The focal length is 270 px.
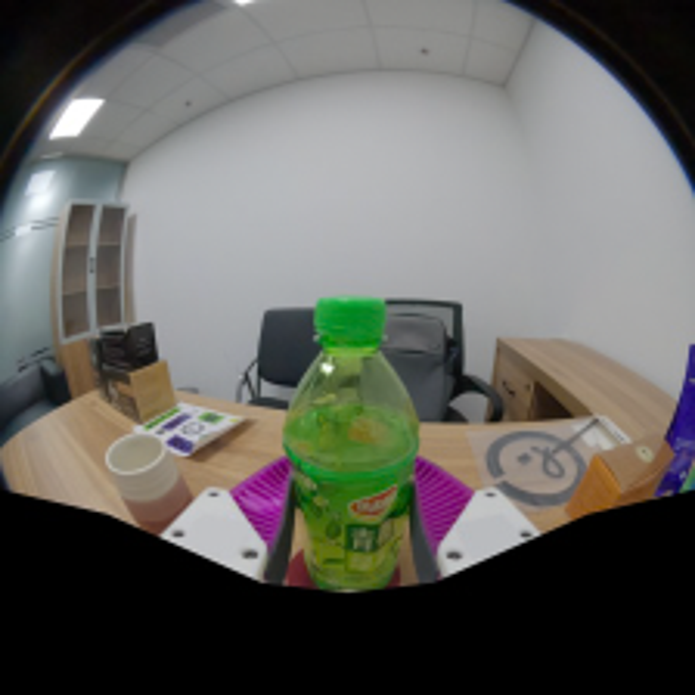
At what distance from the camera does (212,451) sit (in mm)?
319

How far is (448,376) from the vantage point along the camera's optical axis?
943 mm

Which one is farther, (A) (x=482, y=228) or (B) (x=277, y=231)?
(B) (x=277, y=231)

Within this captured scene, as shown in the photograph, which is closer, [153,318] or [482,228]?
[482,228]

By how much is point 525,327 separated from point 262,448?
1.460 m

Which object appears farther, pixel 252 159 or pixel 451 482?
pixel 252 159

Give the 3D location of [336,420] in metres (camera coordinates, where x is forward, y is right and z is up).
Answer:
(0.101, -0.005, -0.029)

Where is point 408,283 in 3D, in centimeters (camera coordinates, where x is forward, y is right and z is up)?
(137.0, 30.7, 32.4)

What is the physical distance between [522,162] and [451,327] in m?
1.172

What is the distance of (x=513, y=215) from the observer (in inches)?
45.29

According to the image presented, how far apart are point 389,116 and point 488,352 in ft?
4.955

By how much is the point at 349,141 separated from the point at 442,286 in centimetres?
101.3

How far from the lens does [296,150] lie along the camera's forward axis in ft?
4.305

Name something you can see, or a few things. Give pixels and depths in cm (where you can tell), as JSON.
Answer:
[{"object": "box", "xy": [138, 386], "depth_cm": 34.6}, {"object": "shelf", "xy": [94, 274]}, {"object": "wooden table", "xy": [63, 466]}, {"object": "white paper cup", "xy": [144, 473], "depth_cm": 15.1}, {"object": "round white-and-grey disc", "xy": [547, 460], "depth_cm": 25.9}, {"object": "green plastic bottle", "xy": [349, 435], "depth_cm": 10.0}]

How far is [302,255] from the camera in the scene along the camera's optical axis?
4.778 ft

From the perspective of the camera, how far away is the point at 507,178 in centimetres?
110.0

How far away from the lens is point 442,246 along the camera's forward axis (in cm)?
128.5

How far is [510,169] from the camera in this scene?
107.7 cm
